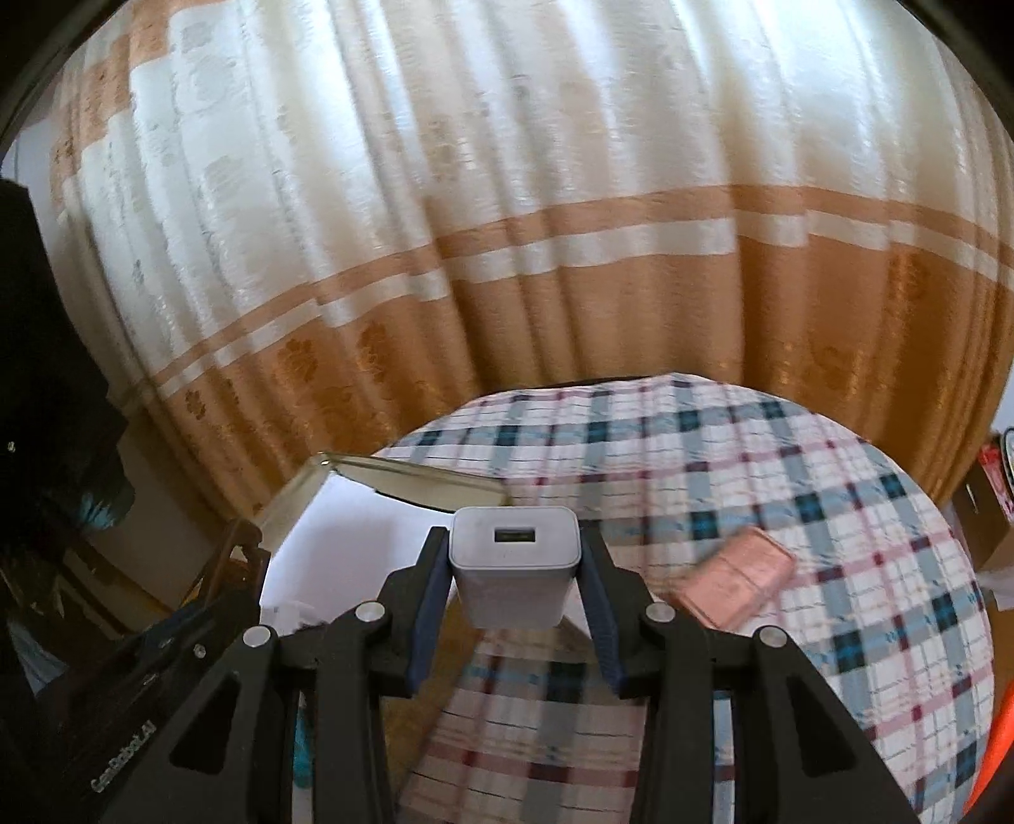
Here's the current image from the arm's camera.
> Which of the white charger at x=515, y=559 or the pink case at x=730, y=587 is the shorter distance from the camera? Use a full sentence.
Of the white charger at x=515, y=559 and the pink case at x=730, y=587, the camera is closer to the white charger.
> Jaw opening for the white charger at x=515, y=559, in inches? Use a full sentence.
The real-world width of the white charger at x=515, y=559 is close to 1.4 in.
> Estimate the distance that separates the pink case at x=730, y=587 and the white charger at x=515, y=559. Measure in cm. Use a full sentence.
As the crow flies, the pink case at x=730, y=587 to the white charger at x=515, y=559 is 14.5 cm.
